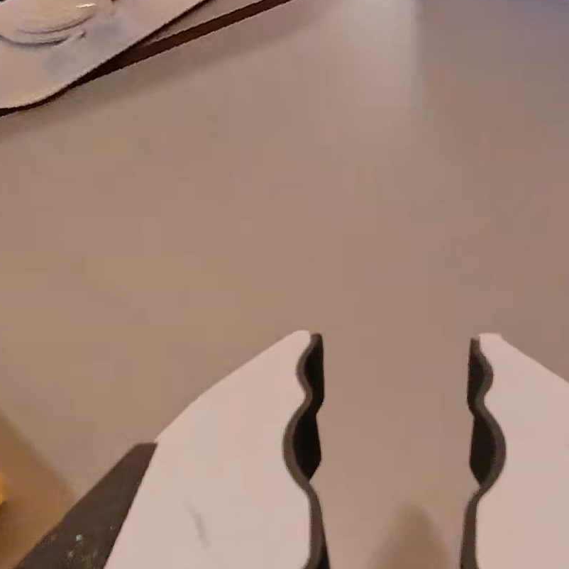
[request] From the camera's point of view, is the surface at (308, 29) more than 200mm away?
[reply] Yes
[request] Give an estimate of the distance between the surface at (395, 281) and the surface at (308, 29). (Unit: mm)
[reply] About 282mm, straight-line.
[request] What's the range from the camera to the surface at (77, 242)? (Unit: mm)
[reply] Close to 329mm.
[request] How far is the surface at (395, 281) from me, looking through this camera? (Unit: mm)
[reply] Looks like 261mm.
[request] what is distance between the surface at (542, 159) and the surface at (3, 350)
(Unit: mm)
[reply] approx 280mm
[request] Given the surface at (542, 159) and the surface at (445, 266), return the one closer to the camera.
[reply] It's the surface at (445, 266).
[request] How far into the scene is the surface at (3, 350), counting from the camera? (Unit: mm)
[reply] It's 280mm away.
